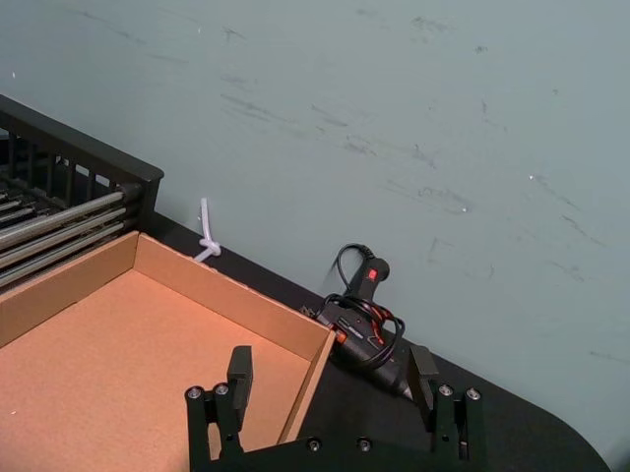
What's the distance from my viewpoint to point [415, 15]? In centimetres, please.
32.5 cm

Between point [549, 34] and point [383, 189], which is nearer the lens?
Point [549, 34]

Tell me the distance between the camera and point [284, 433]. In centimetres, please.
24.9 cm

What's the depth to point [46, 346]? In centimetres, please.
26.2 cm

Tell me the distance from the viewpoint to point [22, 111]. In centimetres, please.
36.6 cm

Not the pixel distance, the real one: how far is point [22, 111] from point [130, 165]? In centimetres, please.
12.8 cm

What's the distance from my viewpoint to point [130, 165]? In centimetres, please.
34.6 cm

Could you tell me how far apart point [549, 34] and point [383, 189] really are? In centimetres, please.
18.1 cm

